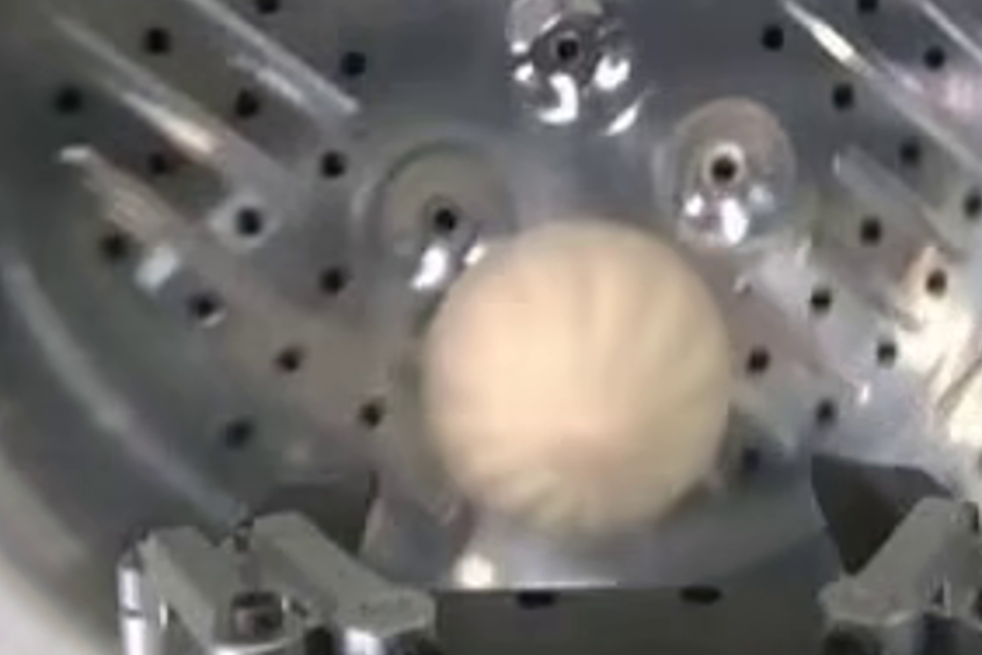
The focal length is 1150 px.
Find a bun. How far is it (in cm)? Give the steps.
Pixel: (572, 388)
Opposite edges: (576, 221), (576, 534)
Apparent size = 534 - 221 = 313 px
Actual size ≈ 7.1 cm
Depth = focal length × actual size / apparent size = 1150 × 7.1 / 313 = 26.1 cm
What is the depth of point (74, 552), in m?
0.216
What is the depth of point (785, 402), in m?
0.309
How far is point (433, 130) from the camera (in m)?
0.283
